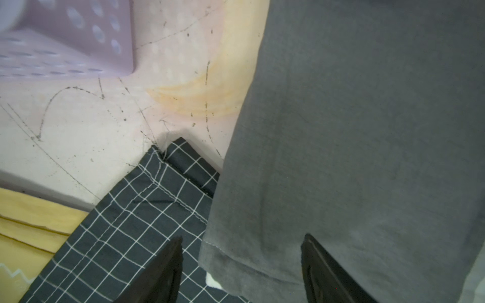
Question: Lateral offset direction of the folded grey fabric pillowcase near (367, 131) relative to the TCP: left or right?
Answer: Right

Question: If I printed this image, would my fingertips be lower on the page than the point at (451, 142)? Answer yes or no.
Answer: Yes

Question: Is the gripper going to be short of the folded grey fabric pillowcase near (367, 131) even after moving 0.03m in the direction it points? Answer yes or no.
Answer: Yes

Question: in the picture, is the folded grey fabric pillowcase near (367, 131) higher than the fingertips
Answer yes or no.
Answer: Yes

